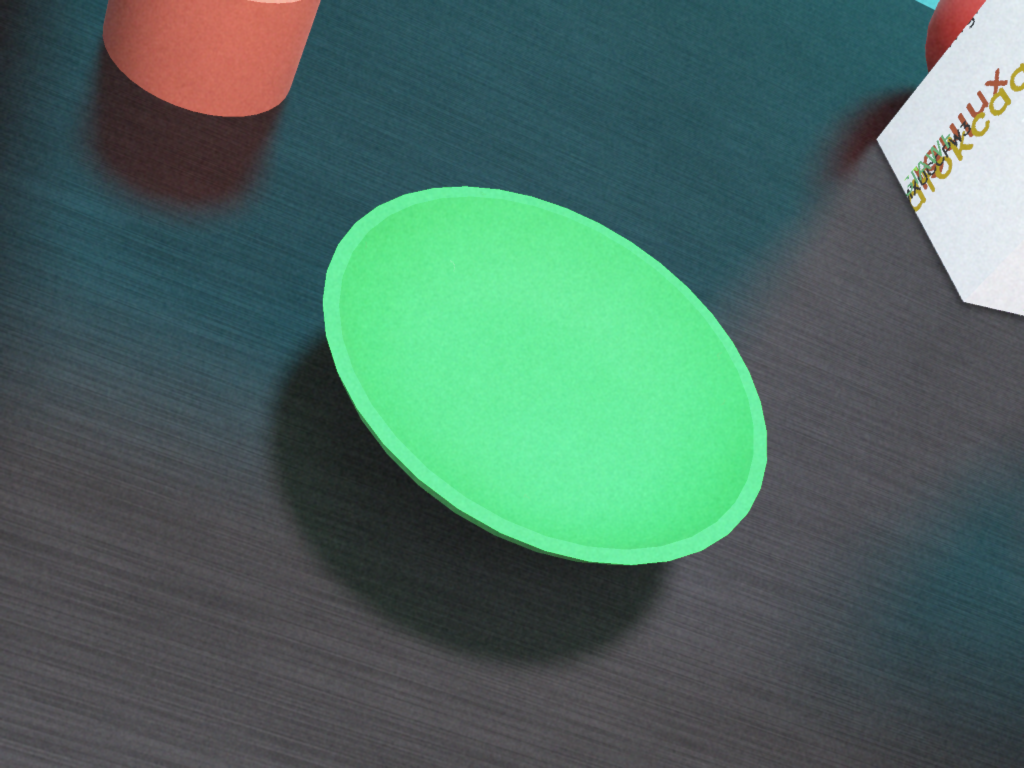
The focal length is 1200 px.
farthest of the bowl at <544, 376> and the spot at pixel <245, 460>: the bowl at <544, 376>
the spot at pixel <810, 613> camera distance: 24.0 cm
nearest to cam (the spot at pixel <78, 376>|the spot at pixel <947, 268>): the spot at pixel <78, 376>
